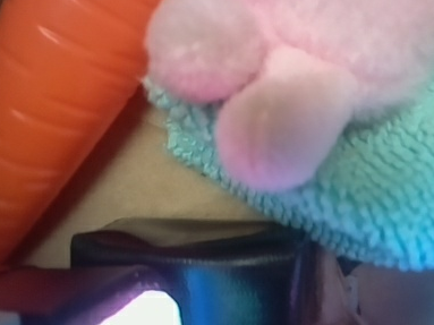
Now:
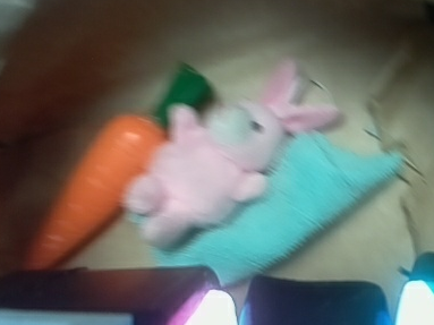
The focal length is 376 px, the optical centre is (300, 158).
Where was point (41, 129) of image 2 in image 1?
out of view
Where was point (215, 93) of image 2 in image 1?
out of view
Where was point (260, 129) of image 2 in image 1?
out of view
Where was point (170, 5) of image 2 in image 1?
out of view
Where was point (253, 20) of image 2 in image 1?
out of view
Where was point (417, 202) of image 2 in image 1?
out of view
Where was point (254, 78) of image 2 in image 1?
out of view
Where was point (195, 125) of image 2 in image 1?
out of view
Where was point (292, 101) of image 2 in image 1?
out of view
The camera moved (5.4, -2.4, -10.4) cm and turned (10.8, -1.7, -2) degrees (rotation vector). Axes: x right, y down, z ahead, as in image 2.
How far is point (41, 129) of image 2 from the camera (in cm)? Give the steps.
Same point in image 1: out of view, so can't triangulate
Depth ≈ 19.2 cm
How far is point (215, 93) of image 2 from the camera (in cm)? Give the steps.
Same point in image 1: out of view, so can't triangulate
Depth ≈ 19.6 cm
